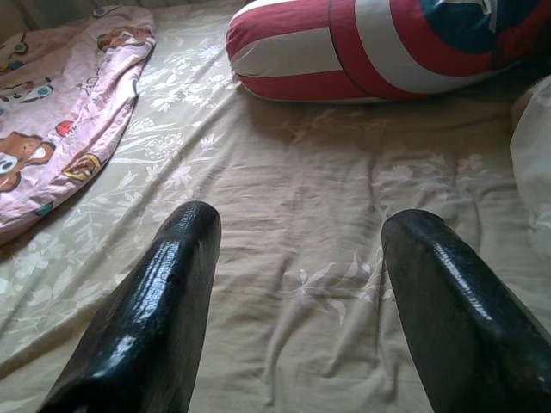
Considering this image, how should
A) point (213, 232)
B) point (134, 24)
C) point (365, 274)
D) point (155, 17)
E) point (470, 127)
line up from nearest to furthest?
1. point (213, 232)
2. point (365, 274)
3. point (470, 127)
4. point (134, 24)
5. point (155, 17)

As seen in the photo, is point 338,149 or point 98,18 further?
point 98,18

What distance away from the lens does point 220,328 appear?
1.495ft

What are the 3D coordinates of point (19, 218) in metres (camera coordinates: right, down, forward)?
(-0.454, 0.021, 0.609)

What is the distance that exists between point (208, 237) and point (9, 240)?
0.711 meters

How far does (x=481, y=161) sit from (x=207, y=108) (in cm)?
57.4

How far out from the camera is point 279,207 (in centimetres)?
57.5

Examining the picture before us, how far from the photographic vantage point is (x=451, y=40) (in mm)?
554

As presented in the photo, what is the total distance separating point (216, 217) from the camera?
0.098 meters

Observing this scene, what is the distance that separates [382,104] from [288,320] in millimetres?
469

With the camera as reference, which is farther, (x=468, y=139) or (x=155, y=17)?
(x=155, y=17)

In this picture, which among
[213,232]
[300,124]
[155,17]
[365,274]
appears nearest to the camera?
[213,232]

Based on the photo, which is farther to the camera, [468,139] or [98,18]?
[98,18]

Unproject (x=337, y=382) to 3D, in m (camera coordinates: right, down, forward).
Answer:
(0.071, 0.202, 0.390)

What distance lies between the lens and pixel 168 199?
0.633 meters

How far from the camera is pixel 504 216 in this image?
48.9 centimetres

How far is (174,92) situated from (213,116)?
0.584 feet

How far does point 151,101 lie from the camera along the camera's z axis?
86.4 centimetres

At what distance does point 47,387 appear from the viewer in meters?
0.447

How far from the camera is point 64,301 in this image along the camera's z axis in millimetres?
524

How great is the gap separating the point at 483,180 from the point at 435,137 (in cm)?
11.9

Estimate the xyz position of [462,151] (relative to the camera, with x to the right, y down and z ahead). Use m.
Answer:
(0.321, -0.093, 0.580)

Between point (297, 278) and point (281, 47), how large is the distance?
43.0 centimetres
